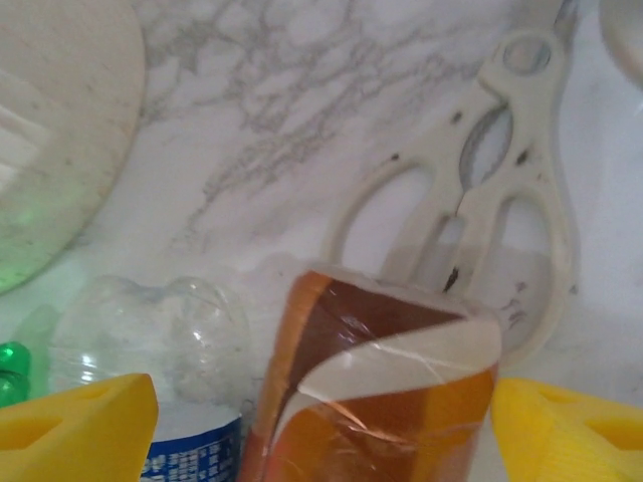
[request] Less than 300 millimetres from the camera: is that where point (379,123) is? Yes or no?
[reply] yes
[request] Estimate the true distance between point (379,123) and the brown bottle @ (378,392). Answer in millimeters. A rough figure will do. Spell it out.
[reply] one hundred sixteen millimetres
[request] Which one is more distant from the lens: point (497,179) or the brown bottle @ (378,392)?
[reply] point (497,179)
